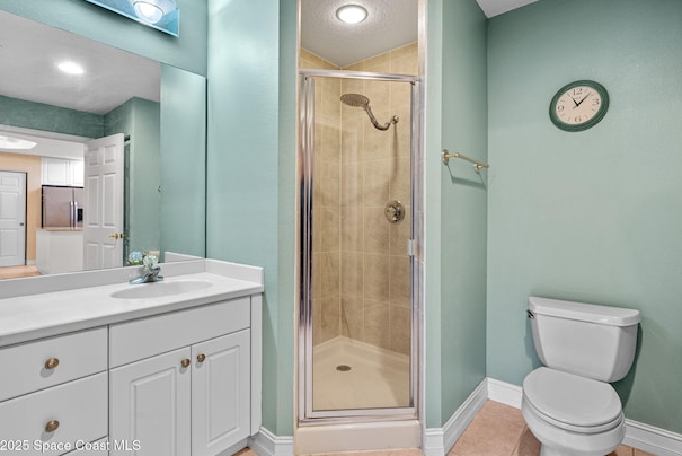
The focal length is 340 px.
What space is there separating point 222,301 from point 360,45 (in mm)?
2083

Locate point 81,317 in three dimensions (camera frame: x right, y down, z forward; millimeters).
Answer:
(-867, 300, 1172)

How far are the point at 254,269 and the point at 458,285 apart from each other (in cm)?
112

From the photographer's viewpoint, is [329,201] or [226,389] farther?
[329,201]

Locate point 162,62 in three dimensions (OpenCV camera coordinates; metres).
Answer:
(-0.99, -0.92, 1.93)

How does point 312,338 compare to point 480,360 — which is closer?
point 312,338

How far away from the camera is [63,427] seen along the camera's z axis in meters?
1.13

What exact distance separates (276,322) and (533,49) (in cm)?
221

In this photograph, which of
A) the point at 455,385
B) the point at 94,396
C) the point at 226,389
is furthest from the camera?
the point at 455,385

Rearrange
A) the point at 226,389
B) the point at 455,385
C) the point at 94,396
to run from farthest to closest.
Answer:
the point at 455,385 → the point at 226,389 → the point at 94,396

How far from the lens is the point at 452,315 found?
1876 millimetres

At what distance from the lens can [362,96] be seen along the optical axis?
1.98m

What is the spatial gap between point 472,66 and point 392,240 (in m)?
1.17

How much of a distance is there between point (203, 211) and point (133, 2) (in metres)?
1.12

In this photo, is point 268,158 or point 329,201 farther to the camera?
point 329,201

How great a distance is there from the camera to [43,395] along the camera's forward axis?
42.7 inches

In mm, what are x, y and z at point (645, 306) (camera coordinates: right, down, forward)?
(1597, 411, 1767)

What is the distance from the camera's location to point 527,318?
7.04ft

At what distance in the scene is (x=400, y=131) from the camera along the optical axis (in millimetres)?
1956

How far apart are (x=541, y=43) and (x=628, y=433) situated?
7.40ft

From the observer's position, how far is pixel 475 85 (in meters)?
2.10

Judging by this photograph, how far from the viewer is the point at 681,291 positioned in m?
1.68

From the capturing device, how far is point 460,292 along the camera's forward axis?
1.96 metres
